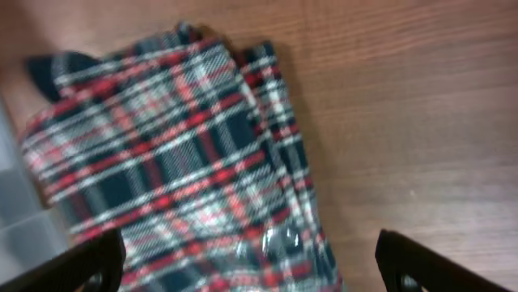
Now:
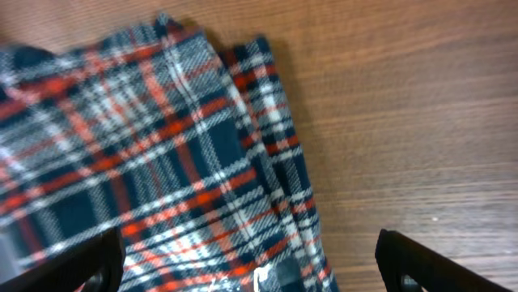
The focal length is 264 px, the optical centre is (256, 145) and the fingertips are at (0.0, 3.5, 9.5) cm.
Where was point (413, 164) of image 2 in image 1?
[394, 147]
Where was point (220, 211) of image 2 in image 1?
[235, 185]
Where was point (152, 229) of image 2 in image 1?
[180, 201]
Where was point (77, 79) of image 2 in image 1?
[120, 80]
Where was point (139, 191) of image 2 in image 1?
[169, 170]
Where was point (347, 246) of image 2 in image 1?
[339, 216]
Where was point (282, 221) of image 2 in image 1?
[286, 194]
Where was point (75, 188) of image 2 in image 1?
[117, 168]
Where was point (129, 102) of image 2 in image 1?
[162, 98]
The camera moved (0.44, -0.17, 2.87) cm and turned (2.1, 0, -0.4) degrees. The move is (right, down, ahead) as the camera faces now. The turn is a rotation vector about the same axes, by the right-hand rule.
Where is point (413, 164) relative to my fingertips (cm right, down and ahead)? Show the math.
Match in image 1: (394, 147)
Lens distortion: small
With the camera's turn undone = (394, 147) rotated by (-2.1, 0, 0.4) degrees = (394, 158)
Parallax in x = 394 - 413 = -19 px
Pixels from centre = 394 - 256 = 138 px
Depth = (focal length × move right - pixels from centre × move ahead) / parallax = (264 × 0.44 - 138 × 2.87) / (-19) = (116.16 - 396.06) / (-19) = -279.9 / (-19) = 14.7 cm
Right of the camera ≈ 8.9 cm
Down from the camera ≈ 1.1 cm
Offset = (right, down, depth) - fingertips = (8.9, 1.1, 14.7) - (0.0, 3.5, 9.5) = (8.9, -2.4, 5.2) cm
Would closing now pinch that exact spot? no
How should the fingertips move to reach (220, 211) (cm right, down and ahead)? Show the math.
Match in image 1: (235, 185)
Lens distortion: small
With the camera's turn undone = (235, 185) rotated by (-2.1, 0, 0.4) degrees = (235, 195)
Parallax in y = 195 - 211 = -16 px
Pixels from centre = 195 - 145 = 50 px
Depth = (focal length × move down - pixels from centre × move ahead) / parallax = (264 × (-0.17) - 50 × 2.87) / (-16) = (-44.88 - 143.5) / (-16) = -188.38 / (-16) = 11.8 cm
Right of the camera = (x - centre x) × depth / focal length = (220 - 256) × 11.8 / 264 = -1.6 cm
Down from the camera = (y - centre y) × depth / focal length = (211 - 145) × 11.8 / 264 = 3.0 cm
Offset = (right, down, depth) - fingertips = (-1.6, 3.0, 11.8) - (0.0, 3.5, 9.5) = (-1.6, -0.5, 2.3) cm
Would closing now pinch that exact spot? no
